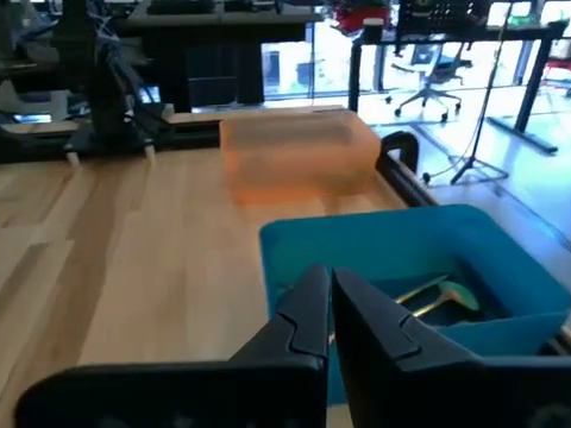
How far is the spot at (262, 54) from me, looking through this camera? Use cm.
327.5 cm
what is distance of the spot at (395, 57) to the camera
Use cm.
321.5 cm
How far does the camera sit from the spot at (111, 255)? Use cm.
38.0 cm
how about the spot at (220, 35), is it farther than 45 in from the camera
No
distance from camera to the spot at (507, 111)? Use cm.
317.9 cm
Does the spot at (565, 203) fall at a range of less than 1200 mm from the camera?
No
